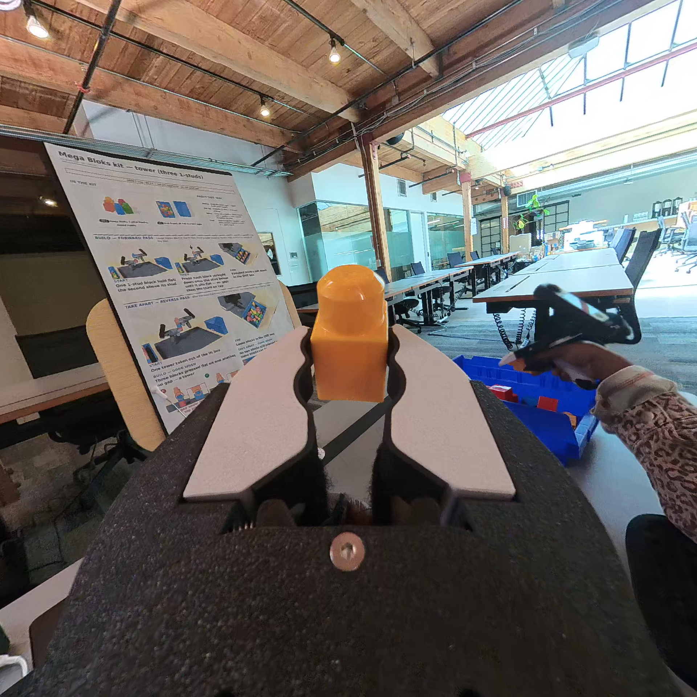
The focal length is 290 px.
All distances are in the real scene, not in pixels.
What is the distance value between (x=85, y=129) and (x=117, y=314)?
5.039 m

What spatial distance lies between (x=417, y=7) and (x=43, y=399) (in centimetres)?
446.2

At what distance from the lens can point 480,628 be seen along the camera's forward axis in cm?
4.1

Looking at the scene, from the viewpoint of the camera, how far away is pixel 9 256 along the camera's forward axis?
4735mm

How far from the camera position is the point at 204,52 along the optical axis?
2.677 metres

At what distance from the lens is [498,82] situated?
3446 millimetres

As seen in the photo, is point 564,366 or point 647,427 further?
point 564,366

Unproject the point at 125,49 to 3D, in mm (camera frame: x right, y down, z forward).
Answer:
(-2194, -2941, 2881)

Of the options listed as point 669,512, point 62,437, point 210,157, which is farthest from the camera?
point 210,157

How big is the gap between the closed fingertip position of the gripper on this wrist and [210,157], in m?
5.586

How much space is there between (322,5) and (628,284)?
3.563 meters

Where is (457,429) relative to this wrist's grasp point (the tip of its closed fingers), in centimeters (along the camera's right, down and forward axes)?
(2.8, 3.0, -6.8)

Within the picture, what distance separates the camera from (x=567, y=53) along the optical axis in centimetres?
304.5

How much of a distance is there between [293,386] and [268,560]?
49 mm

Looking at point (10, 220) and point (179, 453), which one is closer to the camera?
point (179, 453)

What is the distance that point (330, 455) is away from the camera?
0.601 meters

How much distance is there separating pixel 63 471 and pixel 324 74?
194.12 inches

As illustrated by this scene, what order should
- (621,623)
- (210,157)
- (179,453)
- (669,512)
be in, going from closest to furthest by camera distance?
(621,623), (179,453), (669,512), (210,157)

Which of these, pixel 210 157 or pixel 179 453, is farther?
pixel 210 157

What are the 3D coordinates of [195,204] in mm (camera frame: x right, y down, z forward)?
(-276, -260, 528)

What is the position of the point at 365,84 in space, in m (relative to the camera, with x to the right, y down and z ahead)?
(0.238, -3.643, 4.039)

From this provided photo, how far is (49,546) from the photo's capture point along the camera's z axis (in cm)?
143.3

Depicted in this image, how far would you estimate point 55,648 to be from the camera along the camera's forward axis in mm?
43

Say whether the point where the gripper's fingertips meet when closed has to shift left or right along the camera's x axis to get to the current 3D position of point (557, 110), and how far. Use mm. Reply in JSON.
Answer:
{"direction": "right", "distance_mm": 3446}

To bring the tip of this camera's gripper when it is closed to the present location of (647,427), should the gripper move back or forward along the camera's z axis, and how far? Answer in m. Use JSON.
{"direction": "forward", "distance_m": 0.218}

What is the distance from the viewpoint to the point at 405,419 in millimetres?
79

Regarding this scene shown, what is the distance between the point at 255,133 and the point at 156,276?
5255 mm
